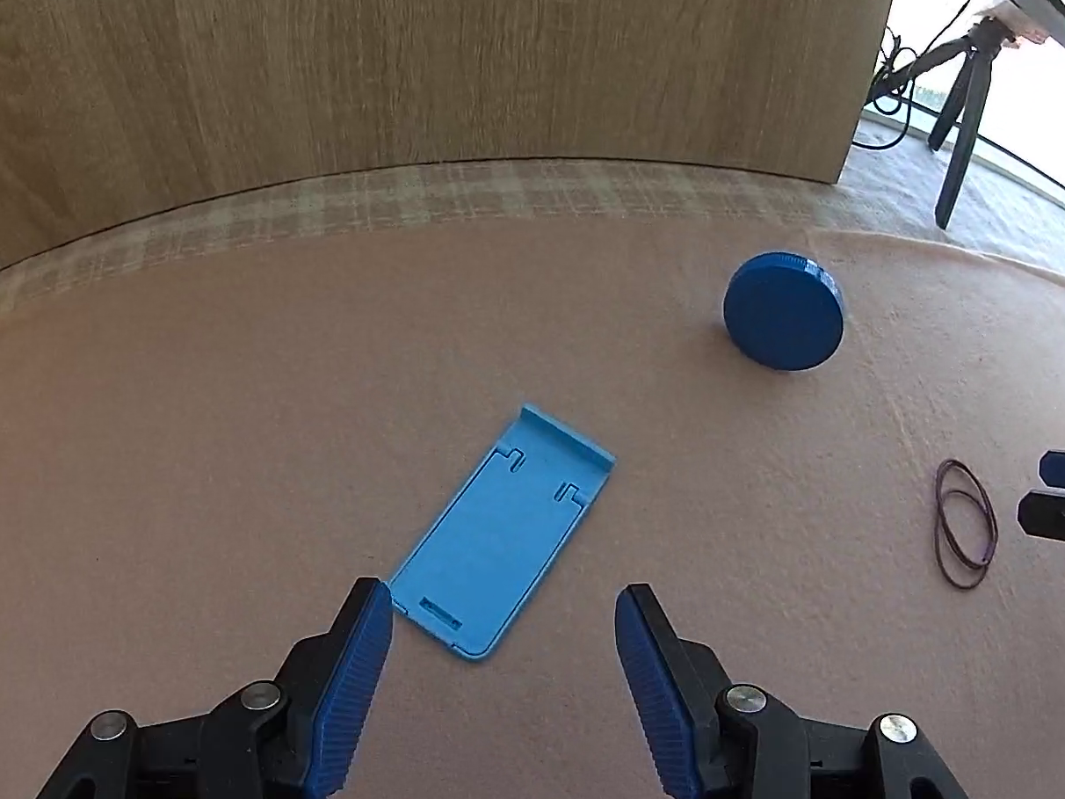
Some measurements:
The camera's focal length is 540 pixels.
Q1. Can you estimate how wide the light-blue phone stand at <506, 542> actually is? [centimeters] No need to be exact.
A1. 4 centimeters

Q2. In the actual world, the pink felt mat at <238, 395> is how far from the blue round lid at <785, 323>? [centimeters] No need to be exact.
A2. Looks like 21 centimeters.

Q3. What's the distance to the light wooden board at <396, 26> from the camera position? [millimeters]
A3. It's about 184 millimeters away.

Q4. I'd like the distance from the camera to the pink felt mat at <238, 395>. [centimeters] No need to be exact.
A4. About 18 centimeters from the camera.

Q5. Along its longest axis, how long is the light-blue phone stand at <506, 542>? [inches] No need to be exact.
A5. My estimate is 3 inches.

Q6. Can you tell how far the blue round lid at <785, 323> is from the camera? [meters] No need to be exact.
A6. That's 0.18 meters.

